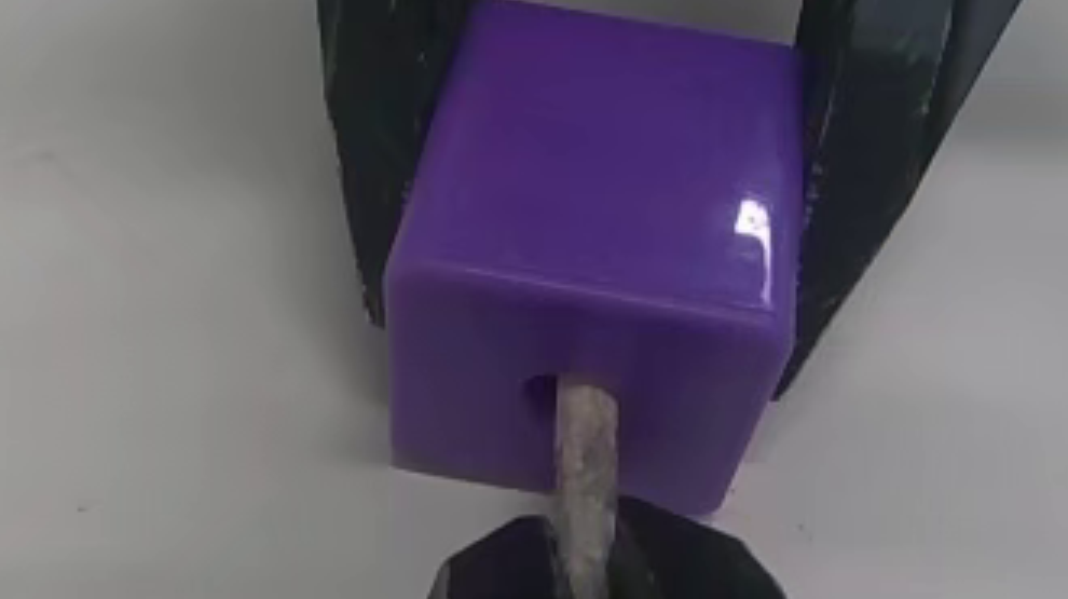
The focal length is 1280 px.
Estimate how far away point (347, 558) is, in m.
0.107
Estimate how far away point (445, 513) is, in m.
0.109
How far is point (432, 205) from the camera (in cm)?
9.2
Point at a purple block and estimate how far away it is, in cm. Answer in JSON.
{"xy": [606, 208], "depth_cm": 9.2}
